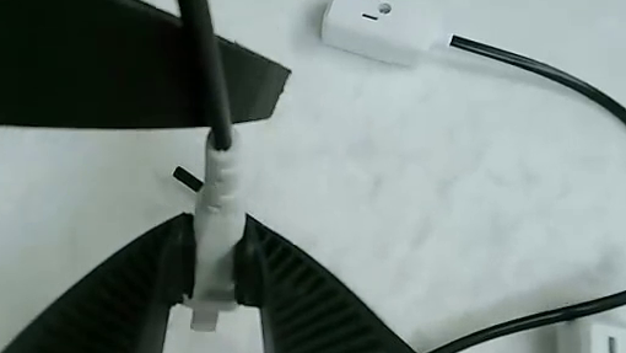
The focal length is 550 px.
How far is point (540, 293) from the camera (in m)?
0.221
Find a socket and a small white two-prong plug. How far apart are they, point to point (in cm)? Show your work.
Socket: at (377, 16), depth: about 25.7 cm
Small white two-prong plug: at (215, 194), depth: about 12.6 cm
Difference in the image plane: about 10.1 cm
Depth difference = 25.7 - 12.6 = 13.1 cm
Straight-line distance = sqrt(difference in the image plane^2 + depth difference^2) = sqrt(10.1^2 + 13.1^2) = 16.5 cm
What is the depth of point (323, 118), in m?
0.262
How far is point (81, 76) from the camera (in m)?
0.085
